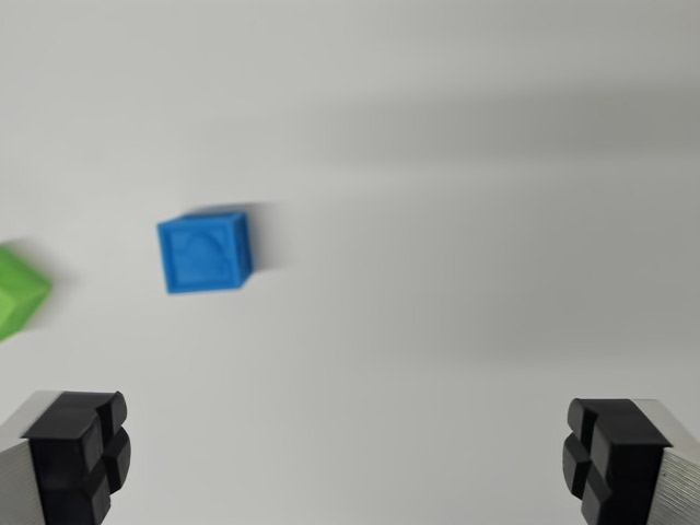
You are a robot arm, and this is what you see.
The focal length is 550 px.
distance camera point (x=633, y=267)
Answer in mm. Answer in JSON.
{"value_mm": 460}
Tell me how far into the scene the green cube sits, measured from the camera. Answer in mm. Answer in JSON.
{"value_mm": 422}
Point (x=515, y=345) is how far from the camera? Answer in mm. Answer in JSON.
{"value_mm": 472}
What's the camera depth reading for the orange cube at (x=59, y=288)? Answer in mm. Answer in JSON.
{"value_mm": null}
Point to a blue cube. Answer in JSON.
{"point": [205, 249]}
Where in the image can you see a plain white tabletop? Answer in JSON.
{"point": [459, 219]}
